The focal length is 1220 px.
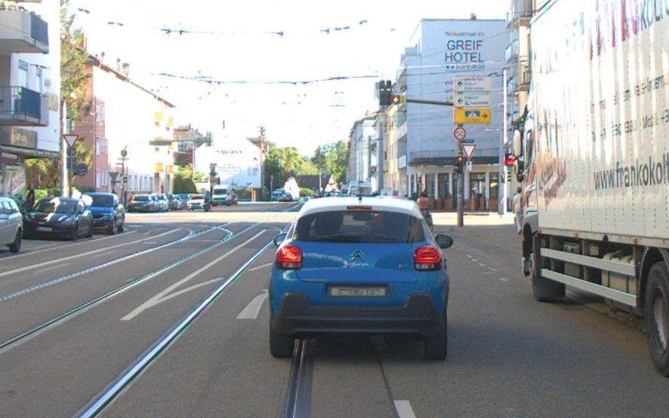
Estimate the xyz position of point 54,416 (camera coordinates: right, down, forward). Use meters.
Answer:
(-1.96, 1.39, 8.60)

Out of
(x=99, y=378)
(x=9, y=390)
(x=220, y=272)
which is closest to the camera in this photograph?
(x=9, y=390)

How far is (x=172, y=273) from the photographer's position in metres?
24.3

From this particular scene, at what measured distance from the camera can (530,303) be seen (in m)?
17.9

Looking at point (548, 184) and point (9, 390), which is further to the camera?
point (548, 184)

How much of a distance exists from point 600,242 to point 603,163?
102 cm

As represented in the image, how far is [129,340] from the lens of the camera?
1305 centimetres

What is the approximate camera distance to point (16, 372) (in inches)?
425

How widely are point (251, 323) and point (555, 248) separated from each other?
4503 millimetres

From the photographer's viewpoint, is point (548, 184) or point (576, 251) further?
point (548, 184)

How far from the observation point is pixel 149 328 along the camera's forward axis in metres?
14.3

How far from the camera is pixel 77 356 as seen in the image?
11.7 m

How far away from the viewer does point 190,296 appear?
733 inches

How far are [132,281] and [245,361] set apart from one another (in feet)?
36.3

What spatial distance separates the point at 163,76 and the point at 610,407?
1522 inches

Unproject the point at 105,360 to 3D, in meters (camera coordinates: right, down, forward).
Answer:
(-2.15, 1.35, 11.49)

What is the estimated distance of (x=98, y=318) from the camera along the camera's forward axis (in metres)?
15.4

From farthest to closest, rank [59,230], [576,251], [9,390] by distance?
1. [59,230]
2. [576,251]
3. [9,390]

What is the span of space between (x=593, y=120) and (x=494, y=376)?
4009 mm

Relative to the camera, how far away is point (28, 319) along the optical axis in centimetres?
1525

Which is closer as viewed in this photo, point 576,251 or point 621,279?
point 621,279

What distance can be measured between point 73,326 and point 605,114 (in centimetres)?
658

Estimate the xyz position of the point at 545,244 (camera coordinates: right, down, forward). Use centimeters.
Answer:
(308, 49, 1764)
